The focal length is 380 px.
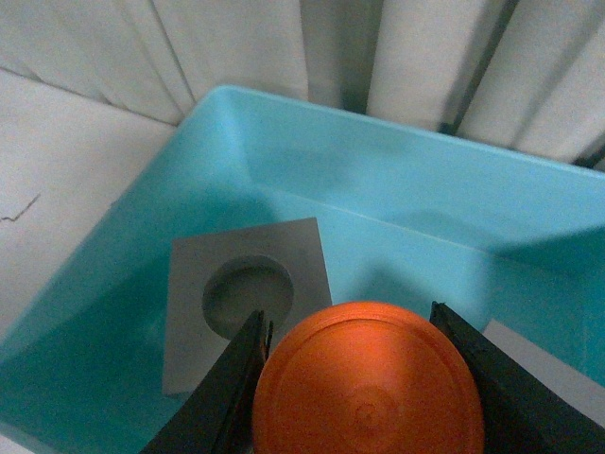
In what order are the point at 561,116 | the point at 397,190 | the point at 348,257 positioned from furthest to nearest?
1. the point at 348,257
2. the point at 397,190
3. the point at 561,116

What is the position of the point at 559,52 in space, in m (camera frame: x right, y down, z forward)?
(0.122, -0.085, 0.177)

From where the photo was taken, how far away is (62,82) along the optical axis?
437 millimetres

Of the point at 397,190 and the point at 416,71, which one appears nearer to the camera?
the point at 416,71

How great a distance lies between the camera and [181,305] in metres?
0.208

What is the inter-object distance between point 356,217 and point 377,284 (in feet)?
0.210

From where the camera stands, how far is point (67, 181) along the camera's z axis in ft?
1.250

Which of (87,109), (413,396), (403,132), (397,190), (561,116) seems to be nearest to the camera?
(413,396)

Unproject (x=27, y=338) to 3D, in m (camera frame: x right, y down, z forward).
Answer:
(-0.141, 0.055, 0.191)

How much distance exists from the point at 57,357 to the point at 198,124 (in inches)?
6.66

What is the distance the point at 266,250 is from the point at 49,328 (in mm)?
124

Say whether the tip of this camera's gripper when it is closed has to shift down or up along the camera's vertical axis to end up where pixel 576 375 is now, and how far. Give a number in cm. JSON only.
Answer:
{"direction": "down", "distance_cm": 4.6}

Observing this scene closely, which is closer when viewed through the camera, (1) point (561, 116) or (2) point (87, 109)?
(1) point (561, 116)

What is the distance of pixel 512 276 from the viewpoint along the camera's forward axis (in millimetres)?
291

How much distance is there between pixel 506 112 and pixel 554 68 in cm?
3.5

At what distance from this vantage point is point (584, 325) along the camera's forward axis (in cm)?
26.7

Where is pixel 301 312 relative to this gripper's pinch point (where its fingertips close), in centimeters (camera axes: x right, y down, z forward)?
(-0.9, 2.1, 10.0)

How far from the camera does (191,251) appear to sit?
8.92 inches

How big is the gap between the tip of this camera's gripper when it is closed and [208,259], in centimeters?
13.8

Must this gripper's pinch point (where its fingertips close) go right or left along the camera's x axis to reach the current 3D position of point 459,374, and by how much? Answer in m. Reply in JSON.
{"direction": "right", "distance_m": 0.024}

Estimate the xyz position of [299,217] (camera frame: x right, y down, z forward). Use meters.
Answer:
(-0.004, -0.013, 0.334)

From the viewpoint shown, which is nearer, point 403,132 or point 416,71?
point 416,71

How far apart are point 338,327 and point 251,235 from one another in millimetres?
158

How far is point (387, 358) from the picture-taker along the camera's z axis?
77mm

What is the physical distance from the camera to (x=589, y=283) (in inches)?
10.80

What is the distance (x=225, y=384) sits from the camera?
0.227 ft

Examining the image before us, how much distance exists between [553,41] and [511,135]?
0.062 metres
